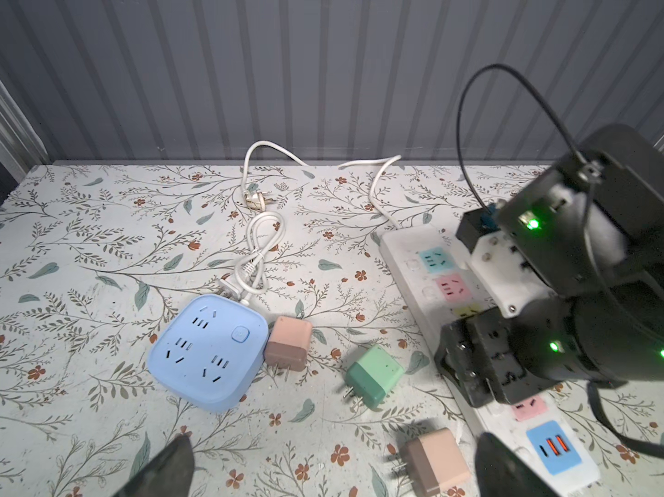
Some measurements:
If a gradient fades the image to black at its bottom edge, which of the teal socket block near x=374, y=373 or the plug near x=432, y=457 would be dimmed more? The plug
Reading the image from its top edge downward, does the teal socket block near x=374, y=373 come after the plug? No
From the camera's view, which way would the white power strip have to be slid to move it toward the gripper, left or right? Left
